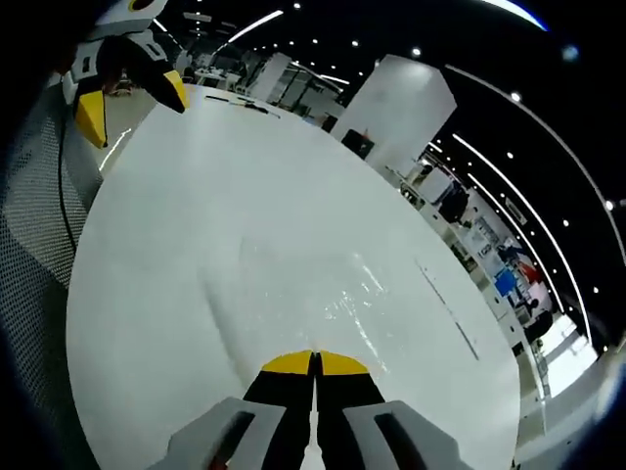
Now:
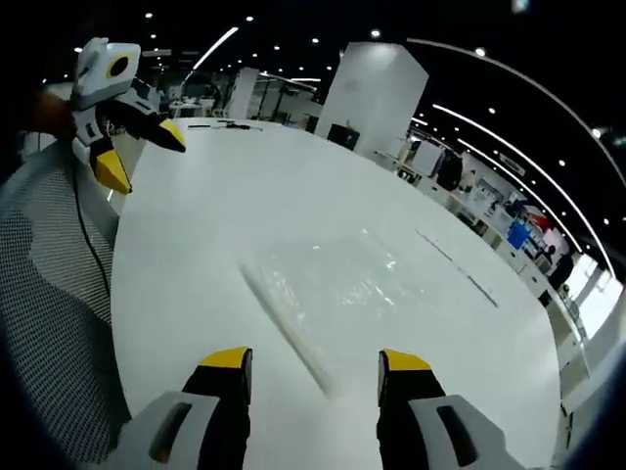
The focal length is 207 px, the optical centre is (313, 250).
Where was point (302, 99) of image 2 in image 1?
[326, 97]
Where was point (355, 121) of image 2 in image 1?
[373, 132]
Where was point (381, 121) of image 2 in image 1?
[399, 138]
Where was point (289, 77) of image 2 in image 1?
[318, 73]
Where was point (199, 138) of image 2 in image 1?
[213, 111]
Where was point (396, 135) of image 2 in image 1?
[411, 155]
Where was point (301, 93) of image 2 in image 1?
[326, 91]
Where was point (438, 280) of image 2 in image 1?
[427, 321]
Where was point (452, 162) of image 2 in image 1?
[458, 195]
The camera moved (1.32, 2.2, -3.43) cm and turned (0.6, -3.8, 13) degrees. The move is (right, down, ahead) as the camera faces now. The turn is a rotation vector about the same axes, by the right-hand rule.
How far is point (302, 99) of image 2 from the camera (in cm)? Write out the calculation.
Same point in image 1: (326, 97)
Lens distortion: too large to triangulate
Estimated depth ≈ 458.2 cm
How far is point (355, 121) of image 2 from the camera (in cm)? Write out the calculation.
Same point in image 1: (373, 132)
Lens distortion: too large to triangulate
Estimated depth ≈ 240.2 cm
